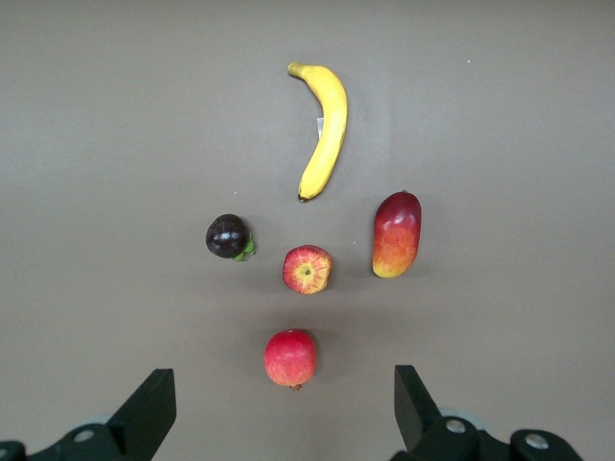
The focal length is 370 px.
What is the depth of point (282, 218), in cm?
55.1
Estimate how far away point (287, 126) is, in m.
0.532
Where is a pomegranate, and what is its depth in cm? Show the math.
Location: (289, 359)
Opposite edges: (289, 329), (289, 387)
Apparent span = 387 − 329 = 58 px
Physical span ≈ 7.8 cm
Depth = focal length × physical span / apparent span = 370 × 7.8 / 58 = 49.8 cm
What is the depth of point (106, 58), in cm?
53.5
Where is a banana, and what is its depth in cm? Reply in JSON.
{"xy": [323, 82], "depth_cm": 48.6}
